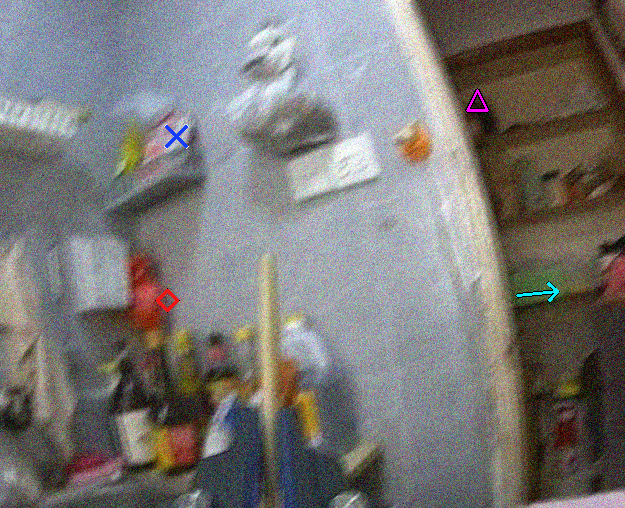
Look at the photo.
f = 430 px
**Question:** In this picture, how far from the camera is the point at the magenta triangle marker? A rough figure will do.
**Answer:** Approx. 6 feet.

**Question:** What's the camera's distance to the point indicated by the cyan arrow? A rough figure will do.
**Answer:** Approx. 5 feet.

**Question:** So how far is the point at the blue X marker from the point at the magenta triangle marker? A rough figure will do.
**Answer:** Approx. 5 feet.

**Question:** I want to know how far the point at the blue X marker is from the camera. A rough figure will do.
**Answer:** Approx. 3 feet.

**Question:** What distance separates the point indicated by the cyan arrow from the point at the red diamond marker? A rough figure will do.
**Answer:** Approx. 5 feet.

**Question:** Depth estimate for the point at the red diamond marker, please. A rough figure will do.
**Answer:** Approx. 3 feet.

